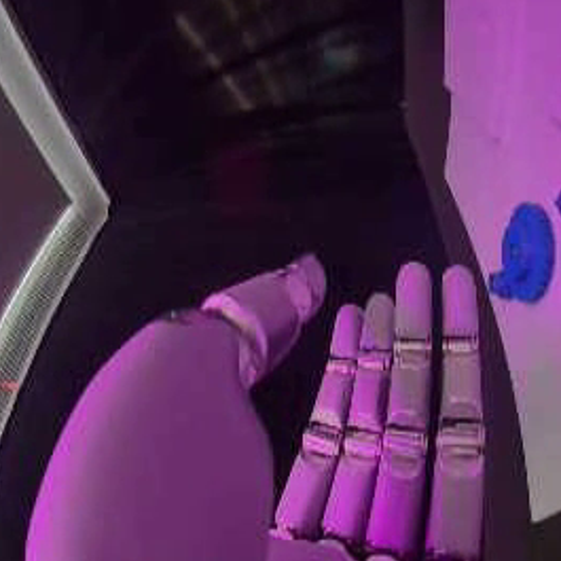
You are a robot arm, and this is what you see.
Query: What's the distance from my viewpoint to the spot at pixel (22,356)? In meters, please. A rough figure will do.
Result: I'd say 1.04 meters.
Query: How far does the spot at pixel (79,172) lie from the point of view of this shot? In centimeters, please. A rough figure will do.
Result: Roughly 162 centimeters from the viewpoint.
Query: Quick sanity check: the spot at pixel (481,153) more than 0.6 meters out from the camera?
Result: nope
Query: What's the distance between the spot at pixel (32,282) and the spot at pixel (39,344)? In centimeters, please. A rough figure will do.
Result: Looks like 27 centimeters.
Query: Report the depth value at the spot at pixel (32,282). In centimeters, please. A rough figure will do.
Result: Maybe 119 centimeters.
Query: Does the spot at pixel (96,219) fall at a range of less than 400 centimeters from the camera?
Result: yep
